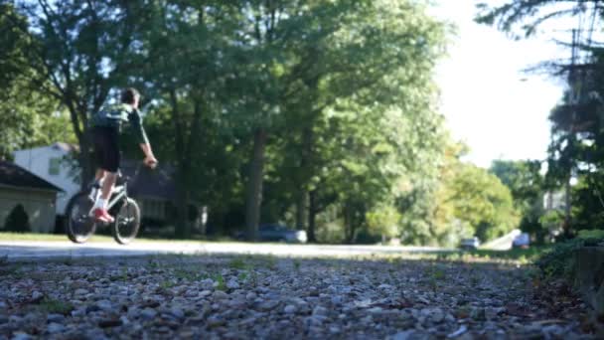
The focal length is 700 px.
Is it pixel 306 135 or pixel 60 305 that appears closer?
pixel 60 305

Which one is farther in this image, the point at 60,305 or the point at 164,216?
the point at 164,216

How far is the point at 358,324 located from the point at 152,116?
31700 mm

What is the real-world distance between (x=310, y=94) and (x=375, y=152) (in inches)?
264

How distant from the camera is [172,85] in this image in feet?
88.4

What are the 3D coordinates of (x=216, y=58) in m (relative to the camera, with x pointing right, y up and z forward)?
(-3.32, 4.32, 27.23)

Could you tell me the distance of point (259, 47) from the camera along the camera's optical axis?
92.9ft

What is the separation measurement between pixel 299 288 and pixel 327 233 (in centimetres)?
5235

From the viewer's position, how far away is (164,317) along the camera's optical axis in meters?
4.89

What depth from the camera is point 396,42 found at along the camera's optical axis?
31.2 m

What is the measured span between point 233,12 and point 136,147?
7.72m

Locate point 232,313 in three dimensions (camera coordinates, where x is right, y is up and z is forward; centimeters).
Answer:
(-50, -104, 510)

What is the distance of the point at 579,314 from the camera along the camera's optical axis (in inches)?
202

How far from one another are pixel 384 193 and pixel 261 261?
1302 inches

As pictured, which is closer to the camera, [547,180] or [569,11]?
[569,11]

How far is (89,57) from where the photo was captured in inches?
1023

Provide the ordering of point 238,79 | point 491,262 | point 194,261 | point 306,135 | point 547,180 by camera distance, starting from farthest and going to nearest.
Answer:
1. point 306,135
2. point 238,79
3. point 547,180
4. point 491,262
5. point 194,261

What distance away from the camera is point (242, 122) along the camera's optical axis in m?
27.8

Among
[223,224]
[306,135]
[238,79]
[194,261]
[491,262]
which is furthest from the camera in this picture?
[223,224]

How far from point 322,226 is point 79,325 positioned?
5465 centimetres

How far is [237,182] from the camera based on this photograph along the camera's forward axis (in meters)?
44.2

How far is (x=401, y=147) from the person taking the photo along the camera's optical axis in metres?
38.3

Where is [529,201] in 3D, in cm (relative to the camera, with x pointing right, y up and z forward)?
(931, -128, 2880)
